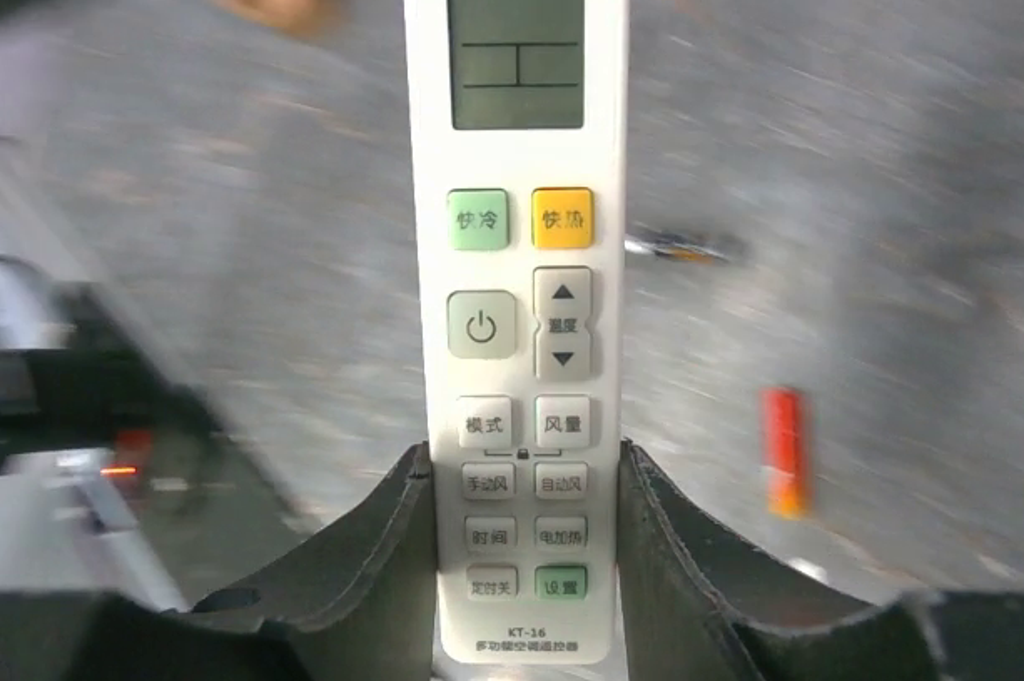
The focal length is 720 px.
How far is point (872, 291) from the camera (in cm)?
23.3
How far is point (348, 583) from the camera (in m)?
0.078
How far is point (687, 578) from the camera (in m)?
0.079
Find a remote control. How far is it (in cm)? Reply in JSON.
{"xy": [518, 35], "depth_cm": 11.2}
